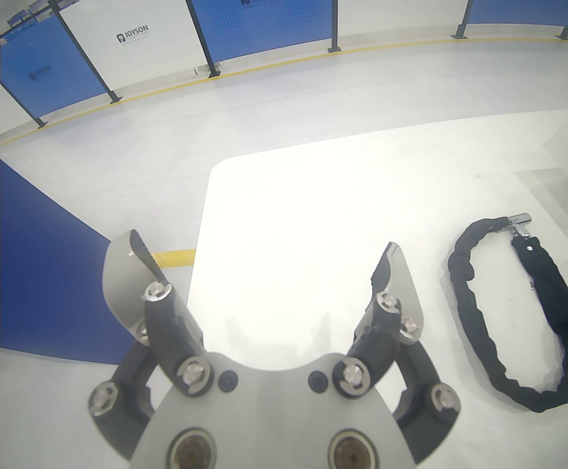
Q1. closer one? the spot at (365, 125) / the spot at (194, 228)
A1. The spot at (194, 228)

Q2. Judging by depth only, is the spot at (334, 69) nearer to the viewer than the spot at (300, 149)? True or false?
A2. False

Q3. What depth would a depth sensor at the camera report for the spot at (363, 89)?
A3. 1.86 m

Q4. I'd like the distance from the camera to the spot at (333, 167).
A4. 0.43 m

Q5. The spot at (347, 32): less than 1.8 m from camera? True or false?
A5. False

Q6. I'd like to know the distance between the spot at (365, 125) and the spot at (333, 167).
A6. 1.45 m

